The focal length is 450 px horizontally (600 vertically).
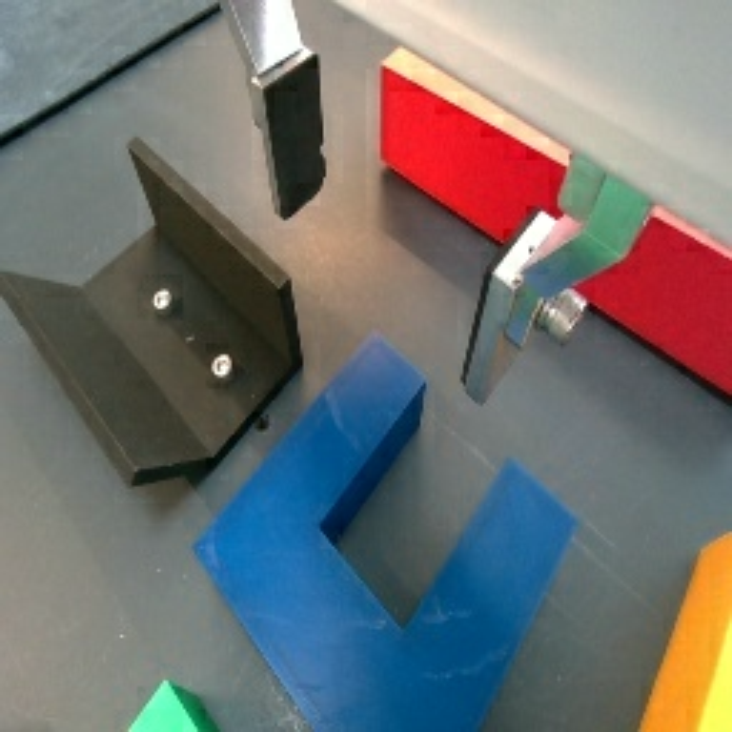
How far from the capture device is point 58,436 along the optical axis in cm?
21.5

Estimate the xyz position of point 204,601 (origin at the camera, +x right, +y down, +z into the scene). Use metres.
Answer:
(-0.062, 0.072, 0.180)

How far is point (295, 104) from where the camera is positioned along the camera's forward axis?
0.162 meters

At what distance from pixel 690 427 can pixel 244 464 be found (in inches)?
8.28

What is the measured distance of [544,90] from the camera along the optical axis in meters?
0.062

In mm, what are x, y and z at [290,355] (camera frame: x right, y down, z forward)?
(-33, -3, 216)

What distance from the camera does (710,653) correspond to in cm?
14.1

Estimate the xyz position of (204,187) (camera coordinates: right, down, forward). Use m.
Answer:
(-0.101, -0.088, 0.292)

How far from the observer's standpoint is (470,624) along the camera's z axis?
0.481 ft

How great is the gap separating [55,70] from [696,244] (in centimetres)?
41.4

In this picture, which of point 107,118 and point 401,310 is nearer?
point 401,310

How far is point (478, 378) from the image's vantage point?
13.3 cm

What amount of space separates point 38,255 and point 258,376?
163 millimetres

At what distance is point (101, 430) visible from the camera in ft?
0.570

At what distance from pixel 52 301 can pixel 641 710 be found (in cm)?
28.5

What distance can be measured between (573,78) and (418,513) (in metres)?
0.156

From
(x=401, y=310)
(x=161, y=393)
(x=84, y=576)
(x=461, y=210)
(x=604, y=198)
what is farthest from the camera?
(x=461, y=210)

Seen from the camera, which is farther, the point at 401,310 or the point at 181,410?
the point at 401,310

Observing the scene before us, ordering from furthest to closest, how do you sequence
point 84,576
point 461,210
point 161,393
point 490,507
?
point 461,210 > point 161,393 > point 84,576 > point 490,507

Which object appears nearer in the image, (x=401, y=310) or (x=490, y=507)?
(x=490, y=507)

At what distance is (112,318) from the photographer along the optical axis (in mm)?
236

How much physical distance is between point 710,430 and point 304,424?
0.190m

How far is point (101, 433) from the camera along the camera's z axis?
174mm
